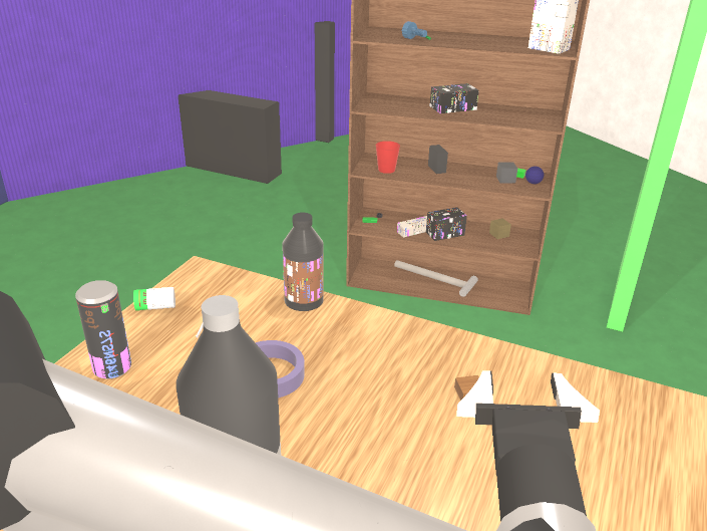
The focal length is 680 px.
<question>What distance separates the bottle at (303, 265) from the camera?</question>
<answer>approx. 40.9 inches</answer>
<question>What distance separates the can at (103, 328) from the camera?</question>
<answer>approx. 34.9 inches</answer>
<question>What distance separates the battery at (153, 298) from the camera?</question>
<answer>approx. 41.7 inches</answer>
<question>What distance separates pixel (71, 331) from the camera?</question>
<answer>approx. 86.0 inches</answer>
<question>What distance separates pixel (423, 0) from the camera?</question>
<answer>approx. 81.9 inches</answer>
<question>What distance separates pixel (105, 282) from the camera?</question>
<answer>approx. 35.4 inches</answer>
